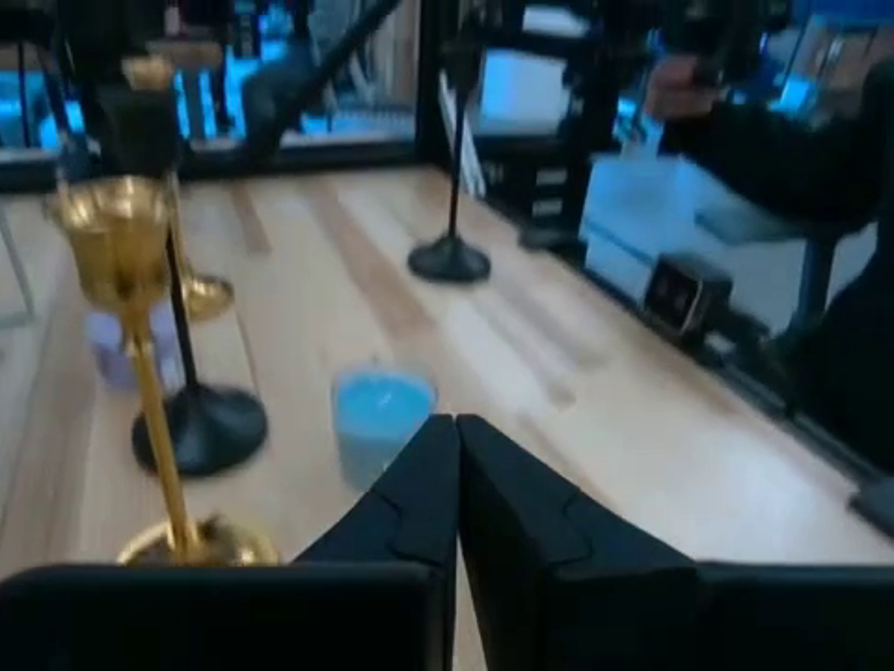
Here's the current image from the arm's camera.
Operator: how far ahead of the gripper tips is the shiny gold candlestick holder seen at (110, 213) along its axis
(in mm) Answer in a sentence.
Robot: Only counting the approach direction, the shiny gold candlestick holder seen at (110, 213) is forward of the fingertip plane by 78 mm.
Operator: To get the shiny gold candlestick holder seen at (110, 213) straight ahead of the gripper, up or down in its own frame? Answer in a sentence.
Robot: In the gripper's own frame, pointing straight at the shiny gold candlestick holder seen at (110, 213) requires the gripper to move up.
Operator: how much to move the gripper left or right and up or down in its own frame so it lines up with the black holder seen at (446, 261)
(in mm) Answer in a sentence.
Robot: The in-plane displacement from the gripper axis to the black holder seen at (446, 261) amounts to 25 mm right and 55 mm down.
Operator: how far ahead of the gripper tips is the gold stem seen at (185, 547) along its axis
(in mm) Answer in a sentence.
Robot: Only counting the approach direction, the gold stem seen at (185, 547) is forward of the fingertip plane by 96 mm.
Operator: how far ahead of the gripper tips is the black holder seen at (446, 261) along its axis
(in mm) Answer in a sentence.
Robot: Only counting the approach direction, the black holder seen at (446, 261) is forward of the fingertip plane by 403 mm.
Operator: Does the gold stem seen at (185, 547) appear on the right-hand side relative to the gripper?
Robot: No
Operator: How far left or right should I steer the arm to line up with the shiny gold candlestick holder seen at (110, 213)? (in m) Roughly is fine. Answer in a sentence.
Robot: I need to move sideways to line up with the shiny gold candlestick holder seen at (110, 213), and the move is 0.09 m left.
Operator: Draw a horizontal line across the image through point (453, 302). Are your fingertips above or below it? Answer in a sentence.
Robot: The fingertips appear below point (453, 302) in the image.
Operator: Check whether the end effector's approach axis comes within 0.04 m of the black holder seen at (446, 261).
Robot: No
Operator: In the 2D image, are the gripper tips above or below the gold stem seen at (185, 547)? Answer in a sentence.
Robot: The gripper tips appear above the gold stem seen at (185, 547) in the 2D image.
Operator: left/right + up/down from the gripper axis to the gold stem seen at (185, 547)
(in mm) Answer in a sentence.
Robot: Aligning the claw with the gold stem seen at (185, 547) in the gripper's frame takes 95 mm left and 100 mm down.
